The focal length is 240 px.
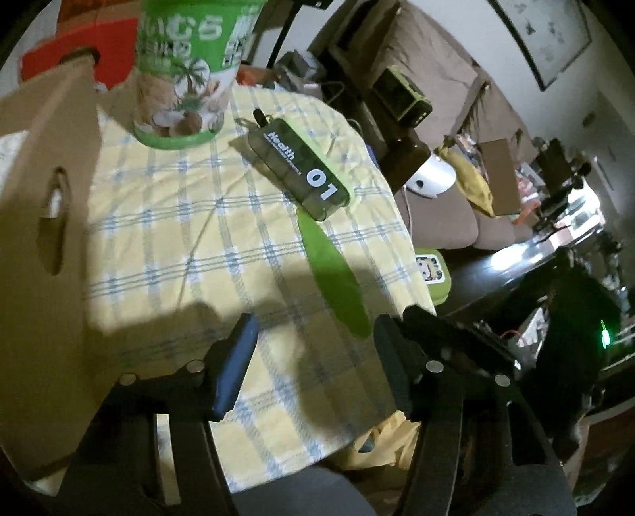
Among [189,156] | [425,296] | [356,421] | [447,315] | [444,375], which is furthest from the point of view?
[447,315]

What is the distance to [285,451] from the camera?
0.116 m

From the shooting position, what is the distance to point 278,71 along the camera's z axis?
1.775ft

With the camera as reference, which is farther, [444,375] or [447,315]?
[447,315]

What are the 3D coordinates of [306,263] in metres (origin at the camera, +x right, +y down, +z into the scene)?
(-0.007, 0.006, 0.187)

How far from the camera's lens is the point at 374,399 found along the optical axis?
157 millimetres

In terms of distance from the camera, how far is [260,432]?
0.117 metres

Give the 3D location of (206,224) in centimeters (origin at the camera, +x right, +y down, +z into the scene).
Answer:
(-7.9, -2.3, 16.4)

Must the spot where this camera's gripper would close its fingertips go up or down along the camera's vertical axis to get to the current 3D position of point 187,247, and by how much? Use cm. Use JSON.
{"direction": "up", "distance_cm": 4.0}

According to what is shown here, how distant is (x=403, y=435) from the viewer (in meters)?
0.531

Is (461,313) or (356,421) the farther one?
(461,313)

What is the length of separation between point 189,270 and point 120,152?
13.7 cm

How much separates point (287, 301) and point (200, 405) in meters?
0.116

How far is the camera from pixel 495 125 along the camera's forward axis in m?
0.965

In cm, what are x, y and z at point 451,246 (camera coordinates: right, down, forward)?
(49.6, -3.4, 80.2)

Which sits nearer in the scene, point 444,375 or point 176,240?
point 444,375

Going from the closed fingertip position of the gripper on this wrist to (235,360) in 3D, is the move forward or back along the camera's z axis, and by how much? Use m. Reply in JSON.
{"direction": "back", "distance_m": 0.054}

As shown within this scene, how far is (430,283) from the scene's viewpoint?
70.9 cm

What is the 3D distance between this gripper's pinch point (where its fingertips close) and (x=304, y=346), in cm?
3.8

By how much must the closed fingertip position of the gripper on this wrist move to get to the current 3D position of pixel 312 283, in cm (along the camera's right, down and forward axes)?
(-0.3, -1.4, 5.1)

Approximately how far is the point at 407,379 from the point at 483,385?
0.105 feet

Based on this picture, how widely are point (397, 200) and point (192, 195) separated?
1.735 ft

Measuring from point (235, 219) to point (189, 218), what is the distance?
0.036 metres

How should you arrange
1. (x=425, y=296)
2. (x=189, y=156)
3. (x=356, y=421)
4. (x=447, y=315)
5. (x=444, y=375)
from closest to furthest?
(x=444, y=375) → (x=356, y=421) → (x=189, y=156) → (x=425, y=296) → (x=447, y=315)

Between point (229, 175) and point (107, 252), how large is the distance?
117 mm

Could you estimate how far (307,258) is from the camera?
189 mm

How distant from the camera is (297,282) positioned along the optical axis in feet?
0.581
